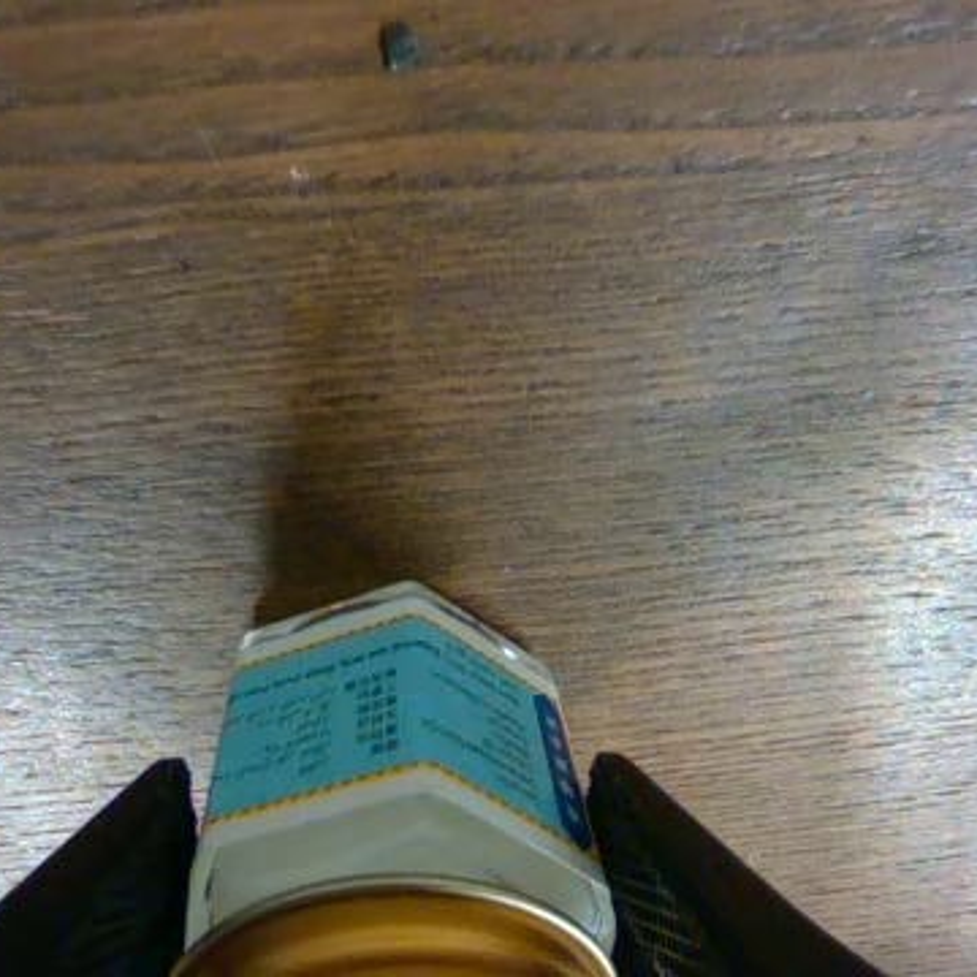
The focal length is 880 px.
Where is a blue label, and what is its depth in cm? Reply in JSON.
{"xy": [362, 706], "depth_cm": 8.3}
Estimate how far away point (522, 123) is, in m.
0.086
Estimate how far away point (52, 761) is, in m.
0.123
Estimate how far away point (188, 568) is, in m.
0.109
